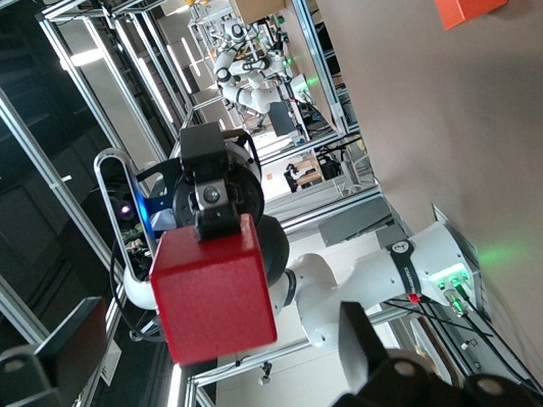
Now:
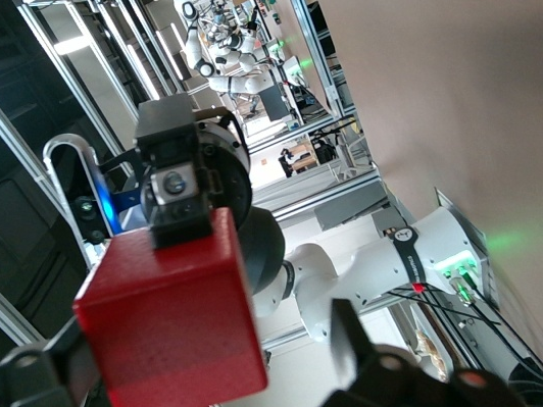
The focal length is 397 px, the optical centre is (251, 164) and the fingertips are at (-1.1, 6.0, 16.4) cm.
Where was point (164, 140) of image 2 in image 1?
[203, 161]
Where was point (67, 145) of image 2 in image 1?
[114, 158]
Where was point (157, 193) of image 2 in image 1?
[198, 201]
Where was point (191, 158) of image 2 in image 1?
[223, 176]
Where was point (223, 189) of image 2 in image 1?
[243, 199]
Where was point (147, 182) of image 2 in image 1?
[186, 191]
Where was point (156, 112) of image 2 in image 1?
[196, 139]
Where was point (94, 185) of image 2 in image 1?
[133, 191]
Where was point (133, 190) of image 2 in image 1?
[162, 196]
